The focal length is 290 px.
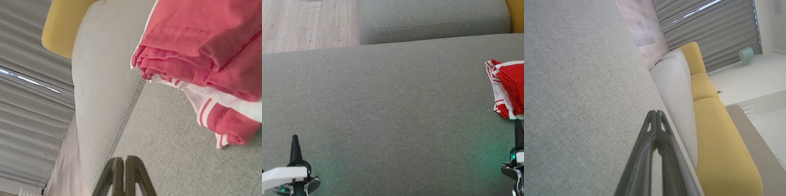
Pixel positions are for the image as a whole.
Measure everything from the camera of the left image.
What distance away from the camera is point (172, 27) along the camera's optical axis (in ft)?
0.616

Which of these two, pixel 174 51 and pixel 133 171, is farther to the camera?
pixel 174 51

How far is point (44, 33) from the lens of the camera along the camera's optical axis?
283.2 centimetres

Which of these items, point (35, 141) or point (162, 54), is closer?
point (162, 54)

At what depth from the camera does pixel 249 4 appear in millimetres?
151

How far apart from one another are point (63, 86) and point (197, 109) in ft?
12.083

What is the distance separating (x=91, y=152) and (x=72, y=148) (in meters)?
2.450

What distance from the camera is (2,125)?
3758mm

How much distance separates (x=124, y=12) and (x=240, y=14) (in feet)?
2.444

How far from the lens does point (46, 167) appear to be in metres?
4.009

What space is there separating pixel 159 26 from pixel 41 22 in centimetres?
360.6

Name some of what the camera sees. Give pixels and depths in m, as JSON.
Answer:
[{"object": "garment", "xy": [249, 10], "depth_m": 0.150}]

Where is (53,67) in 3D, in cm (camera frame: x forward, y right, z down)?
(369.6, -98.9, -37.9)

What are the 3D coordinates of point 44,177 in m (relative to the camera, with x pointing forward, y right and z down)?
(4.034, -1.271, 1.155)

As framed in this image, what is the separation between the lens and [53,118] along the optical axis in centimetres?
386.2

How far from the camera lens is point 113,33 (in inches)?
34.71

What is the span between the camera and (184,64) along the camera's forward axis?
17.8 cm

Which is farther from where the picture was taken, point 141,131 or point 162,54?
point 141,131
